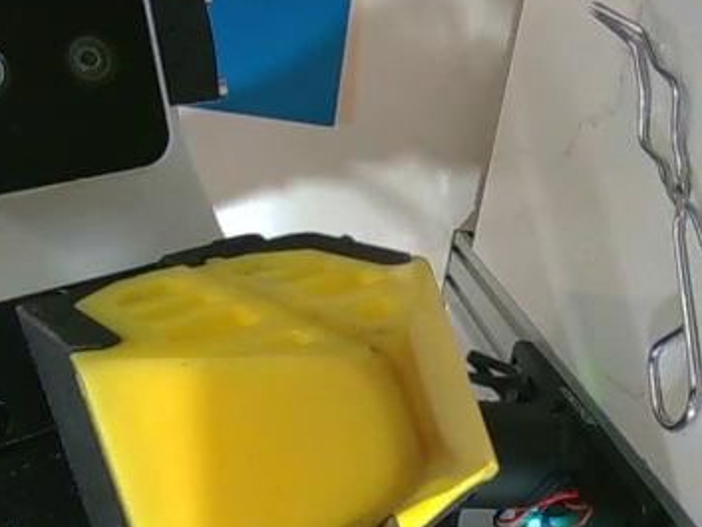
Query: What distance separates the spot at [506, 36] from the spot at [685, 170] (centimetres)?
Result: around 35.3cm
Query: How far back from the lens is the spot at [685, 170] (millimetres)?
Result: around 364mm
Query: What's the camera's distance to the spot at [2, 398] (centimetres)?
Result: around 13.4cm
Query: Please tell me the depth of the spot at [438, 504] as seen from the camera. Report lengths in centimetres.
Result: around 8.6cm
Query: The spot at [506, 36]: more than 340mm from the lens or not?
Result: yep
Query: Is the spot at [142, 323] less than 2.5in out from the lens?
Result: nope
